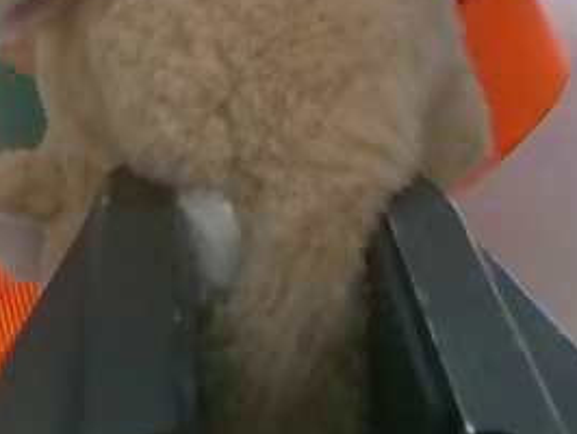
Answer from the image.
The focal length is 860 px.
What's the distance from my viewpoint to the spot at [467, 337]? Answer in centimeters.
about 6.6 centimeters

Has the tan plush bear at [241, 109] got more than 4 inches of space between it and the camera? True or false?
false

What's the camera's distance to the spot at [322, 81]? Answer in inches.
about 3.0 inches

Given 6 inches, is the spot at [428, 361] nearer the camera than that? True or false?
true

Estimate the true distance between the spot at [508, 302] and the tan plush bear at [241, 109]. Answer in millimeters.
about 26 millimeters

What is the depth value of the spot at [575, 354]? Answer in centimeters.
about 7.0 centimeters

